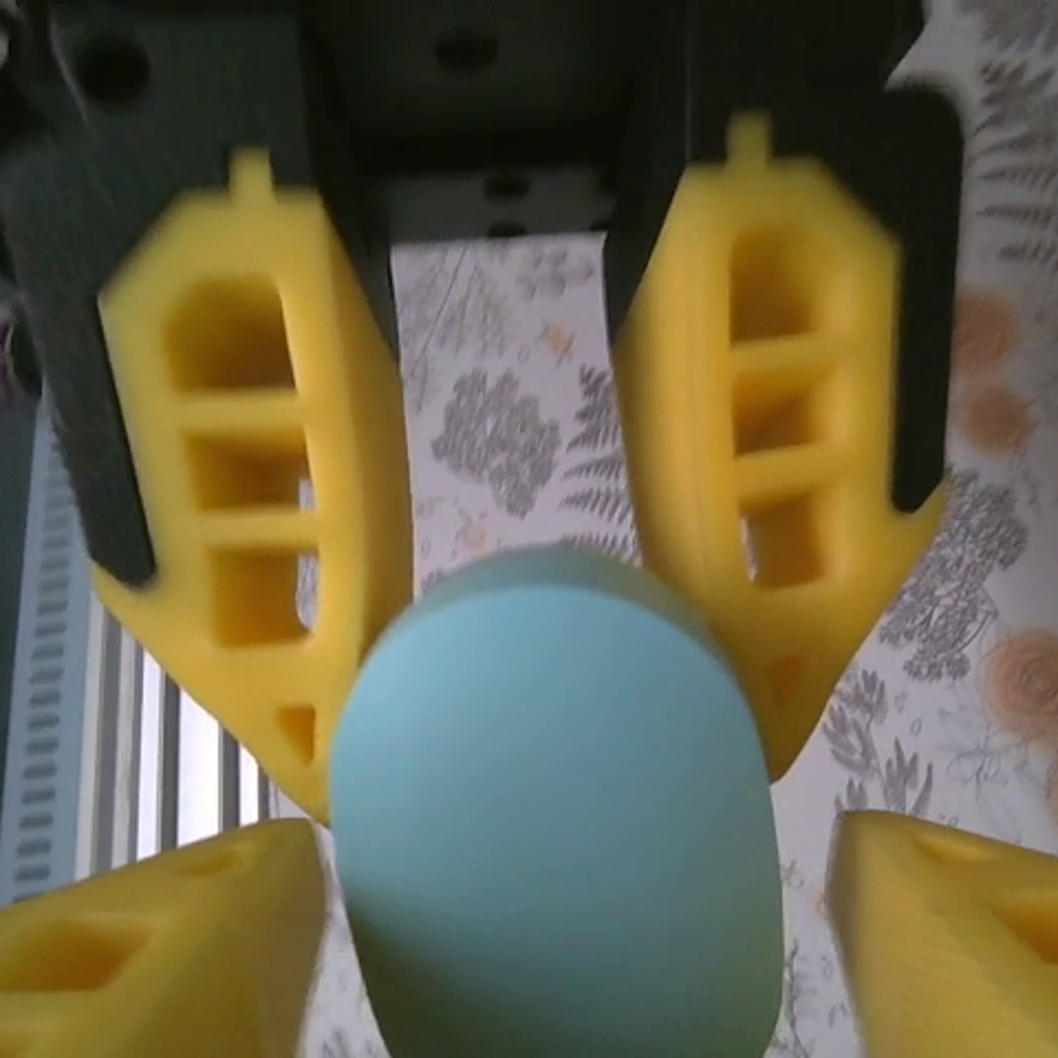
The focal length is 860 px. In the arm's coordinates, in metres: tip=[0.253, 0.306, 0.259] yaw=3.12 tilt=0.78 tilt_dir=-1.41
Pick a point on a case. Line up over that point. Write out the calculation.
Case: pixel (552, 818)
Spot straight below the gripper: (579, 856)
Error right in the picture ≈ 0.002 m
Error up in the picture ≈ 0.004 m
Picture right, in the arm's axes = (cos(yaw), sin(yaw)) = (cos(3.12), sin(3.12)) = (-1.000, 0.022)
Picture up, in the arm's axes = (-sin(yaw), cos(yaw)) = (-0.022, -1.000)
Move = error right × picture right + error up × picture up = 0.002 × (-1.000, 0.022) + 0.004 × (-0.022, -1.000) = (-0.002, -0.004) m
New position = tip + move = (0.253, 0.306) + (-0.002, -0.004) = (0.251, 0.302) m
Distance to move = √((-0.002)² + (-0.004)²) = 0.004 m
Lined up already (within 0.02 m)? 0.004 < 0.02, so yes
